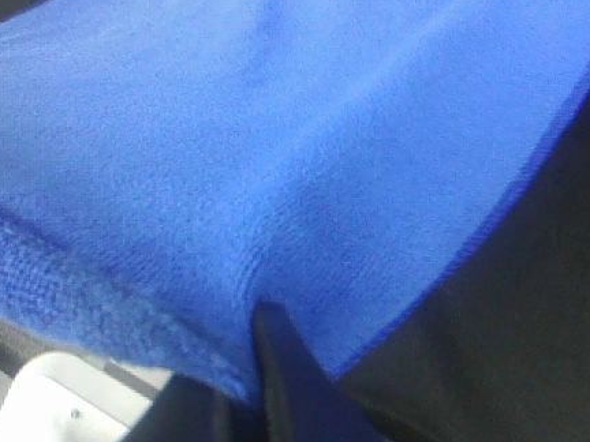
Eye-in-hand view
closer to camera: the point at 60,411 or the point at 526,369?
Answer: The point at 526,369.
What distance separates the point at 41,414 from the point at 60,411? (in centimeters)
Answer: 2.5 cm.
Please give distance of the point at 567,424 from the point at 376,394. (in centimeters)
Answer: 10.5 cm.
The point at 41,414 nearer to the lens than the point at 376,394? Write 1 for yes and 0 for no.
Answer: 0
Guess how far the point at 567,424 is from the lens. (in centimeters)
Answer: 39.8 cm.
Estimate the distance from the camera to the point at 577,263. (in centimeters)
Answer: 40.5 cm.
